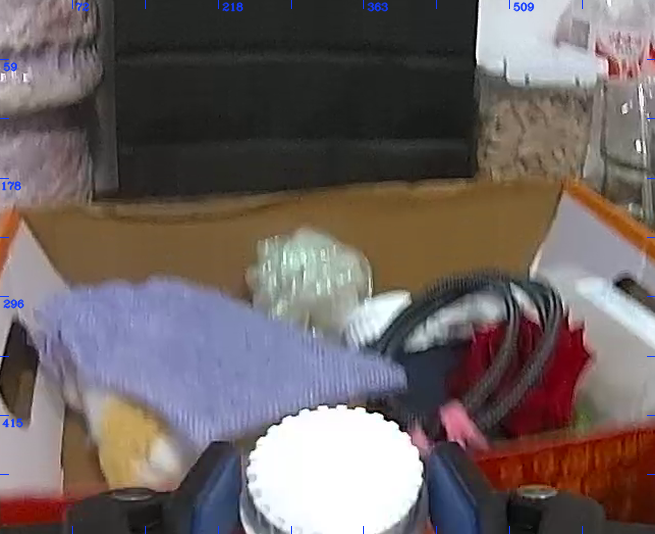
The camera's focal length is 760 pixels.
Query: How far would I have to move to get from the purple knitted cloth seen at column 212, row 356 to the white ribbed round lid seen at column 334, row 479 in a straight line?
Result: ~0.150 m
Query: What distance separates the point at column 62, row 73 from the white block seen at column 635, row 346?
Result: ~0.409 m
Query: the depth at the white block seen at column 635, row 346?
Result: ~0.296 m
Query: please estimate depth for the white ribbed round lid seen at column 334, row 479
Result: ~0.148 m
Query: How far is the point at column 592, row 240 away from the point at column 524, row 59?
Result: ~0.192 m
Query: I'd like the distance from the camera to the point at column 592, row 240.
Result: ~0.426 m
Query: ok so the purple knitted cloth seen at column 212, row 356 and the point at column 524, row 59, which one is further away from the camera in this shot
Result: The point at column 524, row 59
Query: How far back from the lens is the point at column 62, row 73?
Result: ~0.499 m
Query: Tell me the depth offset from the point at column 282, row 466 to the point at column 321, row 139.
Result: ~0.396 m
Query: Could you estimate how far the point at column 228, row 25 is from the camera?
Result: ~0.506 m
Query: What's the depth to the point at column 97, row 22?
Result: ~0.526 m
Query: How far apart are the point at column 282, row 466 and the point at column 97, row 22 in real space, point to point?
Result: ~0.464 m
